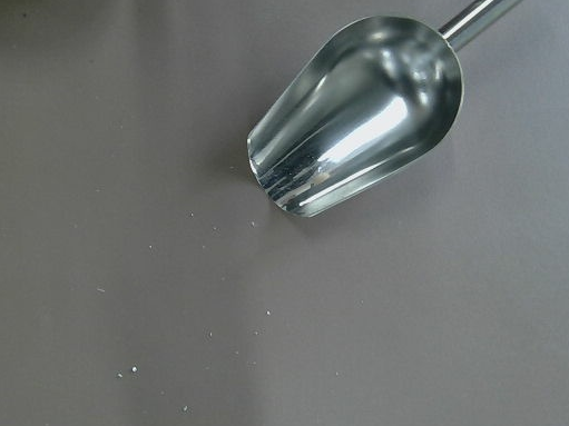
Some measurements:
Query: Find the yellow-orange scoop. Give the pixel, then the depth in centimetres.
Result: The camera can't see the yellow-orange scoop from here.
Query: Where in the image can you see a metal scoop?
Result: [360, 116]
